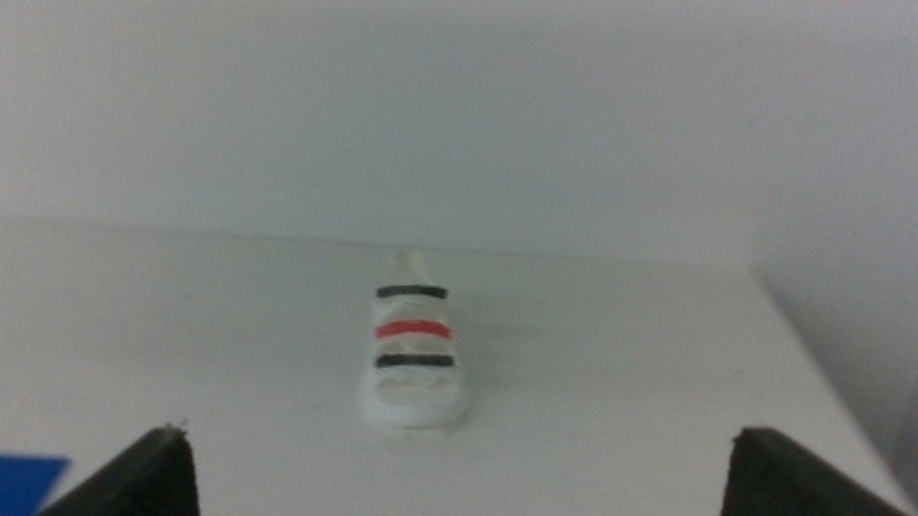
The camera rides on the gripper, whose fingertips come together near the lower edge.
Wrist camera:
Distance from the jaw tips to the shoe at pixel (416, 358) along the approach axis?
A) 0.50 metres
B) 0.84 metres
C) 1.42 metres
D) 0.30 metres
D)
